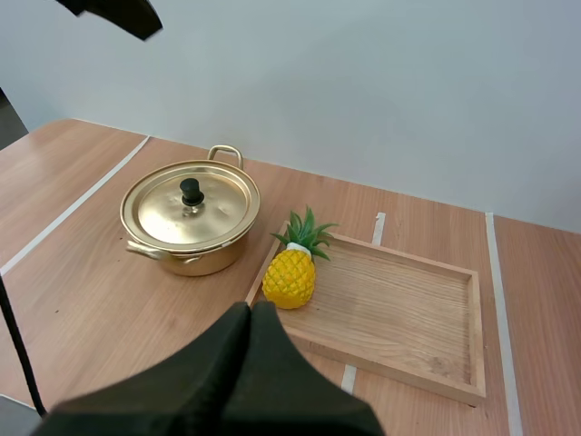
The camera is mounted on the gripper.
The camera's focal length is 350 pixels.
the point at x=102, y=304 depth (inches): 16
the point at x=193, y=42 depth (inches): 20
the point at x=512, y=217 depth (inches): 21
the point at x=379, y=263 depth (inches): 18
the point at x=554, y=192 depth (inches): 20
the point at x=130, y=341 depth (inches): 15
